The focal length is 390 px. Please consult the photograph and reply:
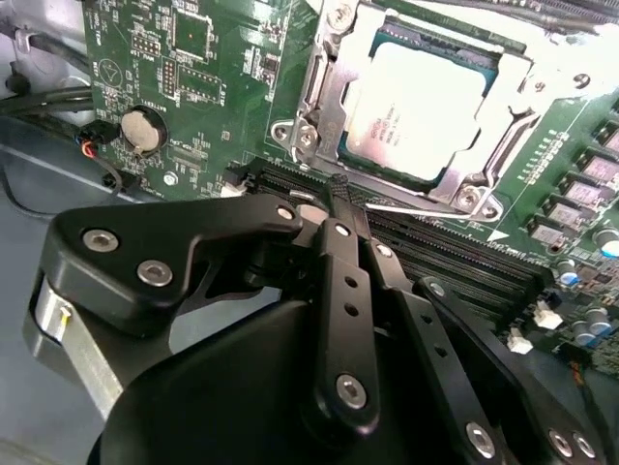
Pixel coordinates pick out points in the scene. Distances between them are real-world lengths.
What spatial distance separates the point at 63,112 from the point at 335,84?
0.167 meters

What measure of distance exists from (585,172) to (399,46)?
79 mm

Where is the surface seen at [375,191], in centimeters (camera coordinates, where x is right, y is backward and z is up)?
(3.0, -17.0, 1.7)

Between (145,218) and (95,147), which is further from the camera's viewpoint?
(95,147)

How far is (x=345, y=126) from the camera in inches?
5.85

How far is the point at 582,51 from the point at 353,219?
0.089m

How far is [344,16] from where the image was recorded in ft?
0.422

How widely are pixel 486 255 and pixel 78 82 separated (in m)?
0.222

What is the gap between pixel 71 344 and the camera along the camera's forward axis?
2.77 inches

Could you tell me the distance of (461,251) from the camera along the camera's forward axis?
172 millimetres

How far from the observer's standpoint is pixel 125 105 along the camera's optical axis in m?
0.182

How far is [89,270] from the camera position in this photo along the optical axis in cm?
6.6

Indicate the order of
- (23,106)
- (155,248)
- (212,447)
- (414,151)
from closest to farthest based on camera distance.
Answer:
(212,447) < (155,248) < (414,151) < (23,106)

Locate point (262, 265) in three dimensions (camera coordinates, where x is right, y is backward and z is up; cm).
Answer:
(-1.3, -10.7, -1.0)

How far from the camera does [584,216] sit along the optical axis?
148 mm

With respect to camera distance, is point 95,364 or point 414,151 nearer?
point 95,364

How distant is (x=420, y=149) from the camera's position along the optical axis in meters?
0.145

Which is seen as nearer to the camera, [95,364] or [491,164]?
[95,364]

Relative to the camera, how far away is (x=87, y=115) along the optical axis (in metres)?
0.209

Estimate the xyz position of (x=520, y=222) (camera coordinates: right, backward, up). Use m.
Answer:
(0.088, -0.158, 0.003)

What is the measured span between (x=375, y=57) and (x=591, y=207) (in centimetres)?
10.0

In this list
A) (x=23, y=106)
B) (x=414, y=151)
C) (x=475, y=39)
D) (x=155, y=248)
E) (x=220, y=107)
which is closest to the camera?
(x=155, y=248)

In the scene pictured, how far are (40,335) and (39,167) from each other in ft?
0.560
